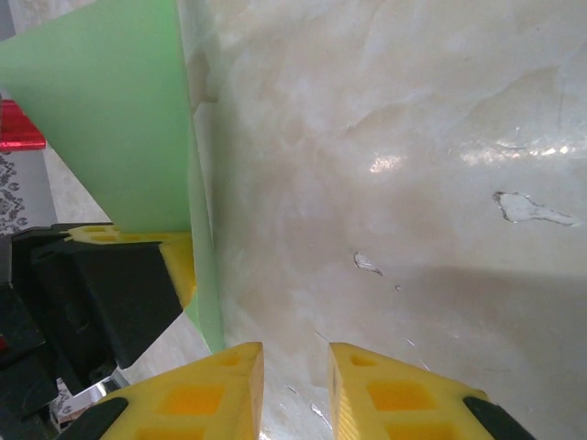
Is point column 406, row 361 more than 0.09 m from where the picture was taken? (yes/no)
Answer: Yes
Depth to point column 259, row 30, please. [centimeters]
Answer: Around 14.1 cm.
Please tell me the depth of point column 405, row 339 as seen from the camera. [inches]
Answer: It's 4.6 in away.
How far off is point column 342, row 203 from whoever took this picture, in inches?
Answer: Maybe 5.0 in.
